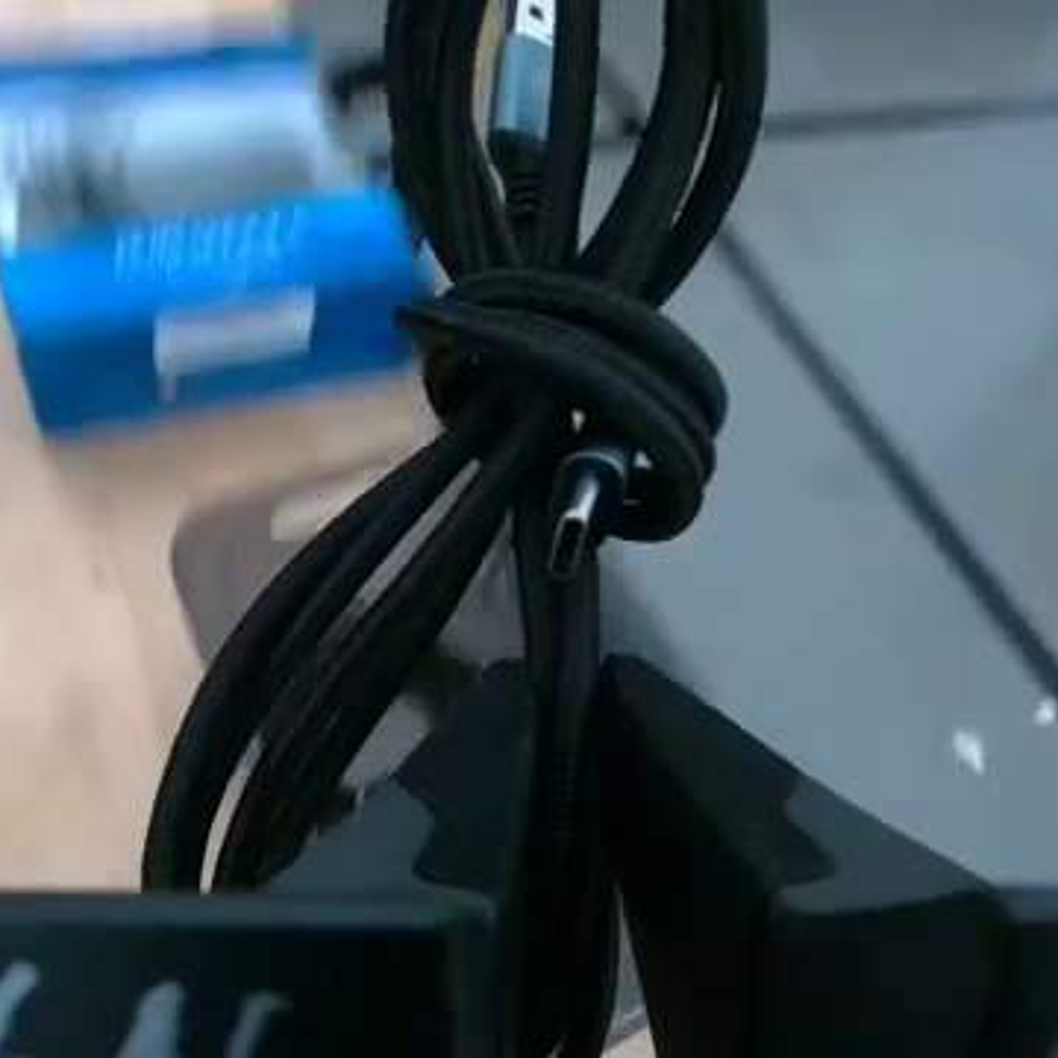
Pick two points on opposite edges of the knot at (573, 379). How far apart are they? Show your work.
Physical size: about 3.4 cm
Opposite edges: (444, 292), (708, 472)
Size in the image = sqrt((708 - 444)^2 + (472 - 292)^2) = 320 px
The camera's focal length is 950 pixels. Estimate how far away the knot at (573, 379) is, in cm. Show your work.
Distance from the camera = focal length * physical size / size in the image = 950 * 3.4 / 320 = 10.1 cm
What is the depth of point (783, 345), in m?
1.895
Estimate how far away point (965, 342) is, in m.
1.999
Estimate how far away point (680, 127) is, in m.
0.101
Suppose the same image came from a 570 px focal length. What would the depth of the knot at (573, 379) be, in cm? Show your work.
Distance from the camera = focal length * physical size / size in the image = 570 * 3.4 / 320 = 6.1 cm
